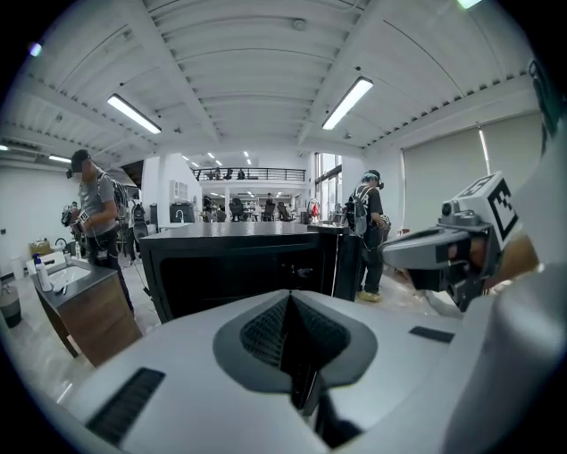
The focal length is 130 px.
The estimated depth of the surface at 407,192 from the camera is 86.8 inches.
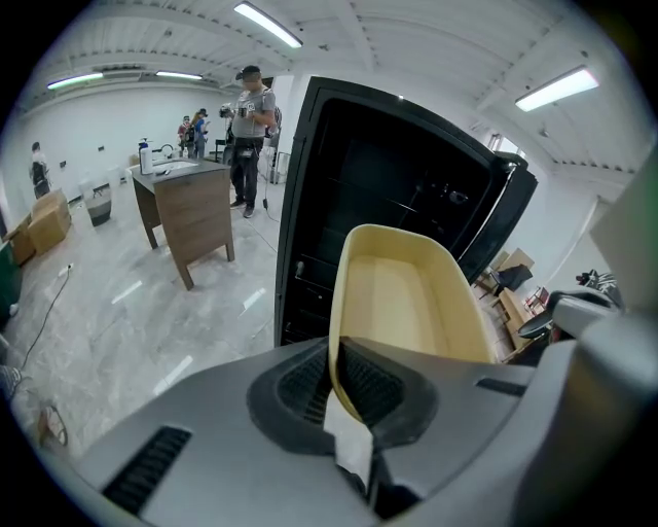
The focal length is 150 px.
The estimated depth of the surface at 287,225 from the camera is 12.3 inches.
